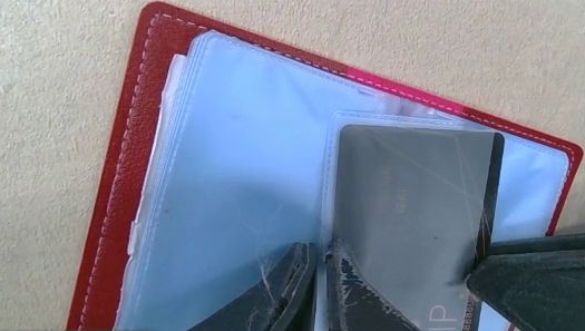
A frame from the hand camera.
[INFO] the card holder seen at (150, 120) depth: 5.3 inches.
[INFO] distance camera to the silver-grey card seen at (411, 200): 6.0 inches.
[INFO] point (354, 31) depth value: 5.6 inches.
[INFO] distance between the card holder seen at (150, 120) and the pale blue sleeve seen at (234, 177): 1.1 inches.
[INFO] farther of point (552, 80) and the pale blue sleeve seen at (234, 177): Point (552, 80).
